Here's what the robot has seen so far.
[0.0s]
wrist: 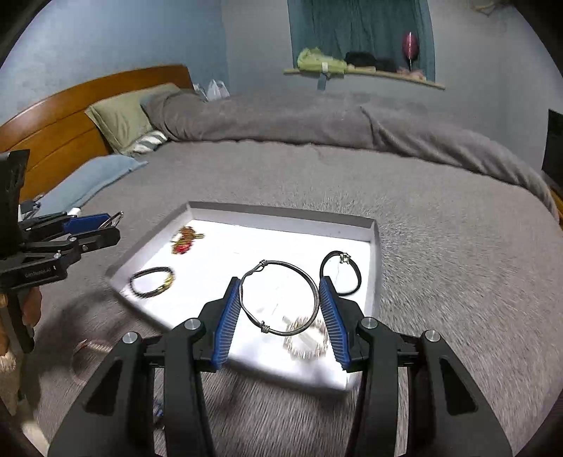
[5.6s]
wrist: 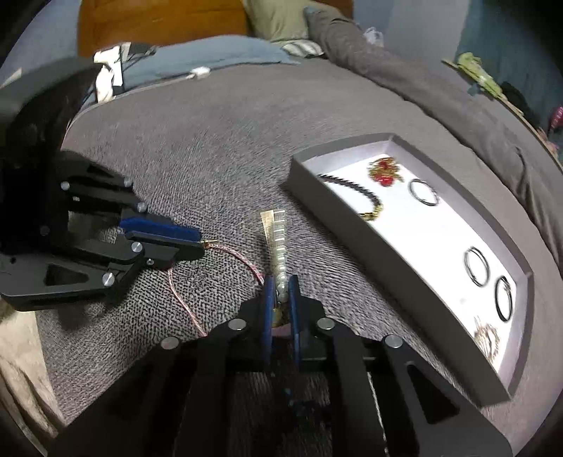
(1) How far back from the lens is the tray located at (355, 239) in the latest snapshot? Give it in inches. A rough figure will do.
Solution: 6 inches
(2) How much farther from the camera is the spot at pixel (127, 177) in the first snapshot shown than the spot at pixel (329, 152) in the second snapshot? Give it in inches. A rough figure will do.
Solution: 17 inches
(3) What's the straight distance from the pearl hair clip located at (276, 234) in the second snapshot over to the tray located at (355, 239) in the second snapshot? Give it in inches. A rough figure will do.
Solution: 2 inches
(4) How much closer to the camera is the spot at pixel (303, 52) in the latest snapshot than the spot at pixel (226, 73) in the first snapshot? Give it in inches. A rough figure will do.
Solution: 46 inches
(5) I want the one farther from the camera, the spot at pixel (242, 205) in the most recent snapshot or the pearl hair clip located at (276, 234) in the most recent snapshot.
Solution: the spot at pixel (242, 205) in the most recent snapshot
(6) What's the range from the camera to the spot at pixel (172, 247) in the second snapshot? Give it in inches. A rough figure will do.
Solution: 5 inches
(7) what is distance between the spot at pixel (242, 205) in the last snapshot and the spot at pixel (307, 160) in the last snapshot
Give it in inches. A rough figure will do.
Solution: 3 inches
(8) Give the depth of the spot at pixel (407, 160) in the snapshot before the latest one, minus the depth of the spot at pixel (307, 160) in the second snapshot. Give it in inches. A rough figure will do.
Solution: 12 inches
